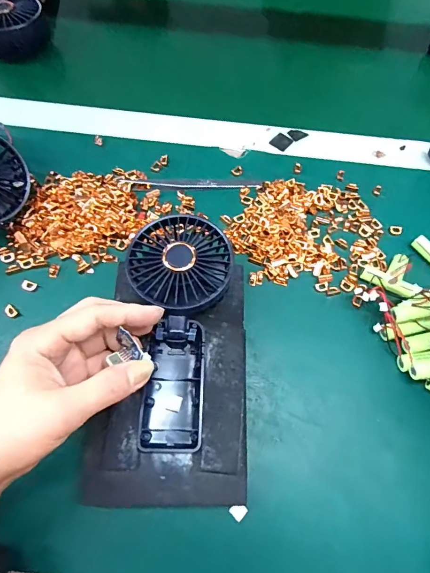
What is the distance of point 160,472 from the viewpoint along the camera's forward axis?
0.276 metres

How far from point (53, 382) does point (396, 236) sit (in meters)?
0.336

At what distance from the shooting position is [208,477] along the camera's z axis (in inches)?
10.73

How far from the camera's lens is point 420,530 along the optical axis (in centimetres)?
27.9

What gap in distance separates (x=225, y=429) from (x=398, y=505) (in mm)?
144

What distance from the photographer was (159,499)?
27.2 centimetres

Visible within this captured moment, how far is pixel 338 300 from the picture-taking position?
0.347 m

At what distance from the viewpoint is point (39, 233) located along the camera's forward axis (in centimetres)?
36.5

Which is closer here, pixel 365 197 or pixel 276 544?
pixel 276 544

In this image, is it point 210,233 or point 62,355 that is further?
point 210,233

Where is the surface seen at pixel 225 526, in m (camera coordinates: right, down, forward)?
(0.008, 0.177, 0.283)

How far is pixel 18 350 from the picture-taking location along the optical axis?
234mm

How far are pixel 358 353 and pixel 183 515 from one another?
192 mm

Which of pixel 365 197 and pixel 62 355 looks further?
pixel 365 197

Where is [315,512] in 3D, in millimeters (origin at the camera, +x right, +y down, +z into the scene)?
(77, 171, 288)

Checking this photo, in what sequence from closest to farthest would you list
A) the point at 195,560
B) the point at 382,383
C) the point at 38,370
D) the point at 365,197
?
the point at 38,370, the point at 195,560, the point at 382,383, the point at 365,197

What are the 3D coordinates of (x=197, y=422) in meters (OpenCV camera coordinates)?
(-0.013, 0.099, 0.278)

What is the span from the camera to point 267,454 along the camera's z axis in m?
0.302

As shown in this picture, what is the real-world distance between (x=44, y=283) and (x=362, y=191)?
338 mm

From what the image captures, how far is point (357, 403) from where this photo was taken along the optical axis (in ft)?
1.026

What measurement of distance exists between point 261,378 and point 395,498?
0.133 meters

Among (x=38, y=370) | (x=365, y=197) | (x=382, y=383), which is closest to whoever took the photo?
(x=38, y=370)

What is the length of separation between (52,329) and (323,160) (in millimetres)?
331
